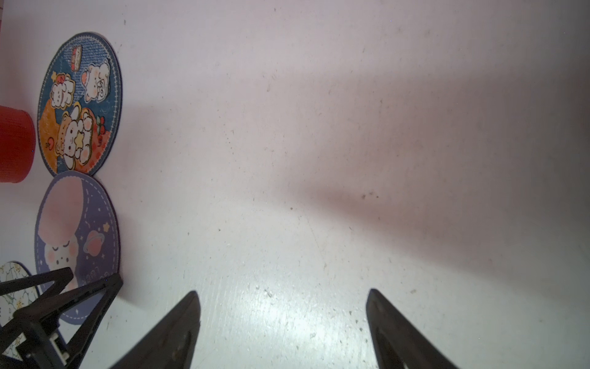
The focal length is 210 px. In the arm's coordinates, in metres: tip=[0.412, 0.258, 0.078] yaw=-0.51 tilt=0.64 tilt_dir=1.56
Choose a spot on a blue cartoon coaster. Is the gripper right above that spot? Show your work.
Blue cartoon coaster: at (80, 97)
Going straight down, the gripper lands at: (315, 264)
Error right in the picture ~ -0.305 m
Error up in the picture ~ 0.167 m
Picture right, in the arm's axes = (cos(yaw), sin(yaw)) = (cos(-0.51), sin(-0.51)) = (0.873, -0.488)
Picture up, in the arm's axes = (-sin(yaw), cos(yaw)) = (0.488, 0.873)
Move = error right * picture right + error up * picture up = -0.305 * (0.873, -0.488) + 0.167 * (0.488, 0.873) = (-0.185, 0.295) m
Goal = tip + move = (0.412, 0.258) + (-0.185, 0.295) = (0.227, 0.553) m
Length of the move = sqrt((-0.185)**2 + 0.295**2) = 0.348 m
Lined up (within 0.02 m)? 0.348 >= 0.02, so no
